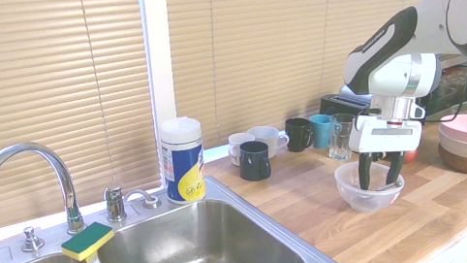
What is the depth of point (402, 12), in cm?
60.4
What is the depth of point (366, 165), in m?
0.87
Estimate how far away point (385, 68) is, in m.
0.74
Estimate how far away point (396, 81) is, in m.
0.74
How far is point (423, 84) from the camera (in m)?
0.74
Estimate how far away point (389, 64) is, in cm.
73.8
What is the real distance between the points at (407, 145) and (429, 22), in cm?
40.7
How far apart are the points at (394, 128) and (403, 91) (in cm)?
14.0
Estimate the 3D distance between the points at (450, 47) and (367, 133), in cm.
29.9
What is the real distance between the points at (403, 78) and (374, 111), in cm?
12.5
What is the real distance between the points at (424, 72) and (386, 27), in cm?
15.5
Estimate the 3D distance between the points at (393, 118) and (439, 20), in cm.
33.9
